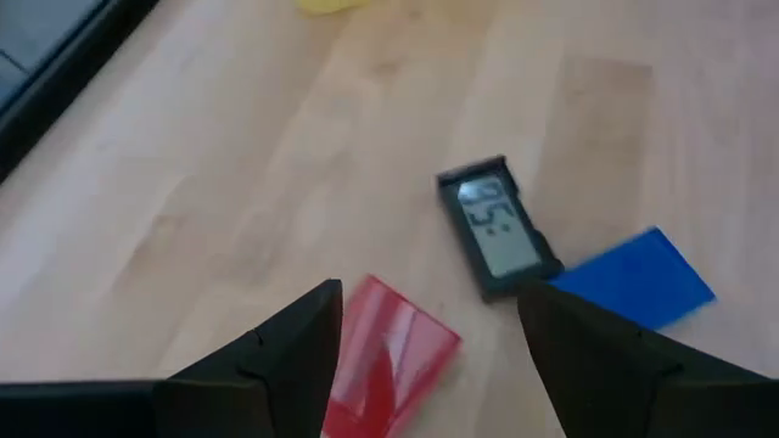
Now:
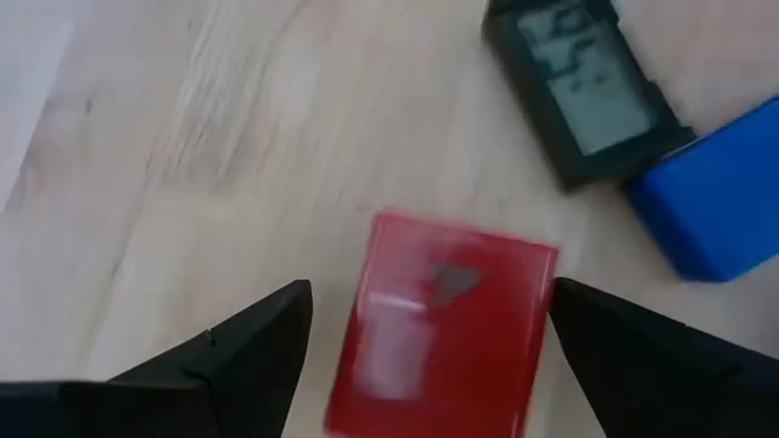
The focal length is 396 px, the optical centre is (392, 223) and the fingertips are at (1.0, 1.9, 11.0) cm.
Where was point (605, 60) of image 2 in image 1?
[510, 217]
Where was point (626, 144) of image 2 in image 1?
[520, 271]
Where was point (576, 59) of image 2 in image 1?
[491, 214]
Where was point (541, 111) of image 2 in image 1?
[468, 245]
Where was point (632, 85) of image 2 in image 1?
[525, 234]
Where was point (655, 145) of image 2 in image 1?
[538, 273]
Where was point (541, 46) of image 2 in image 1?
[470, 205]
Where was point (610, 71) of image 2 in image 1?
[512, 224]
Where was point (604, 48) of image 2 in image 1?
[510, 209]
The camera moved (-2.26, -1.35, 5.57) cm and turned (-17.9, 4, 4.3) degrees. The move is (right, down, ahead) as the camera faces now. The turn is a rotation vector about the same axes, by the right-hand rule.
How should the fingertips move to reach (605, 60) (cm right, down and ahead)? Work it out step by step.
Same point in image 1: (510, 217)
Lens distortion: small
With the camera's turn undone = (510, 217) rotated by (17.9, -4, -4.3) degrees = (481, 81)
Disparity in x = 481 - 605 = -124 px
Pixels from centre = 481 - 392 = 89 px
Depth = (focal length × move right - pixels from centre × move ahead) / disparity = (396 × (-2.26) - 89 × 5.57) / (-124) = (-894.96 - 495.73) / (-124) = -1390.69 / (-124) = 11.2 cm
Right of the camera = (x - centre x) × depth / focal length = (605 - 392) × 11.2 / 396 = 6.0 cm
Down from the camera = (y - centre y) × depth / focal length = (60 - 223) × 11.2 / 396 = -4.6 cm
Offset = (right, down, depth) - fingertips = (6.0, -4.6, 11.2) - (1.0, 1.9, 11.0) = (5.0, -6.5, 0.2) cm
If I closed now, would that point be between the fingertips? no
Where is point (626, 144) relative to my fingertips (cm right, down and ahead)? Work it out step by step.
Same point in image 1: (520, 271)
Lens distortion: small
With the camera's turn undone = (520, 271) rotated by (17.9, -4, -4.3) degrees = (490, 138)
Disparity in x = 490 - 626 = -136 px
Pixels from centre = 490 - 392 = 98 px
Depth = (focal length × move right - pixels from centre × move ahead) / disparity = (396 × (-2.26) - 98 × 5.57) / (-136) = (-894.96 - 545.86) / (-136) = -1440.82 / (-136) = 10.6 cm
Right of the camera = (x - centre x) × depth / focal length = (626 - 392) × 10.6 / 396 = 6.3 cm
Down from the camera = (y - centre y) × depth / focal length = (144 - 223) × 10.6 / 396 = -2.1 cm
Offset = (right, down, depth) - fingertips = (6.3, -2.1, 10.6) - (1.0, 1.9, 11.0) = (5.3, -4.0, -0.4) cm
If I closed now, would that point be between the fingertips? no
